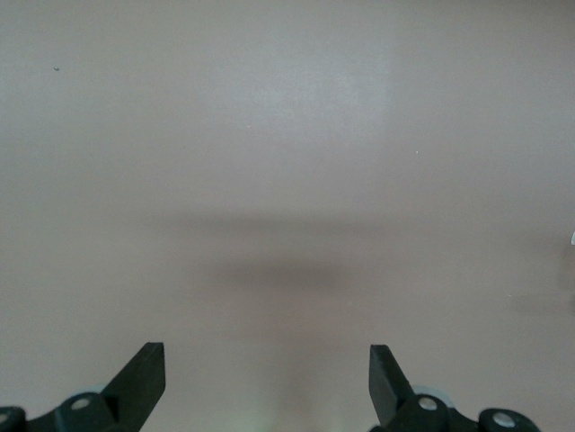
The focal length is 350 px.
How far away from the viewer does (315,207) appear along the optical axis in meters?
0.58

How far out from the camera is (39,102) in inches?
21.95

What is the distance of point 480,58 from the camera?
53.4cm

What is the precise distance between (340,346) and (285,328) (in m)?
0.11

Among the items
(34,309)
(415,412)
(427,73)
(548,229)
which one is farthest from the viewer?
(34,309)

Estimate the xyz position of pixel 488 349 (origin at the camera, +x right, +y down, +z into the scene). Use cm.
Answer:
(36.1, 23.6, 63.0)

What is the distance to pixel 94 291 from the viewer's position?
2.031 feet

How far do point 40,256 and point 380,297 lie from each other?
60.3 centimetres

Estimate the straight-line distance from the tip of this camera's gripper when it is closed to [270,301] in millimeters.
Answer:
462

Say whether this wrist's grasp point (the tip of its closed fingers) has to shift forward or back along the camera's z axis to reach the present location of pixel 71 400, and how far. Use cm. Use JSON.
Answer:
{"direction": "back", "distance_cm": 5.8}

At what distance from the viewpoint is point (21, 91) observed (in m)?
0.56

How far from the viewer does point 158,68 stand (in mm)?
545

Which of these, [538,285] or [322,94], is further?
[538,285]

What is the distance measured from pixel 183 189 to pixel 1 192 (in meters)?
0.31

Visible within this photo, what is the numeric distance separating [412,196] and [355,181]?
0.10m

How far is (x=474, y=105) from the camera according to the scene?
54.8cm

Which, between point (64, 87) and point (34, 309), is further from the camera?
point (34, 309)

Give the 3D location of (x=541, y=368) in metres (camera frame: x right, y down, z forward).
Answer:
(0.462, 0.273, 0.635)

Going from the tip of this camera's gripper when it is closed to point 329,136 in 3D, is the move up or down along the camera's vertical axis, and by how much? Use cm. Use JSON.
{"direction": "up", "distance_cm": 19.7}

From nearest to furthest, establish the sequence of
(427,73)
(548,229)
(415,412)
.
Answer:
1. (415,412)
2. (427,73)
3. (548,229)

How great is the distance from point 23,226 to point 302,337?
1.723 ft

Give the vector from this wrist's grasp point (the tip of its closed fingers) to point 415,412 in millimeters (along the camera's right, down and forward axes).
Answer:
(47, -6, -63)

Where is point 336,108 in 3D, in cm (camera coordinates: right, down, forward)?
(7.3, -17.7, 55.2)

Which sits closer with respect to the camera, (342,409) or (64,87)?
(64,87)

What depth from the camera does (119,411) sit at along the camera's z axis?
0.395ft

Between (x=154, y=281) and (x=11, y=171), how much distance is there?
300 millimetres

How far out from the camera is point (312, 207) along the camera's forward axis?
1.916 feet
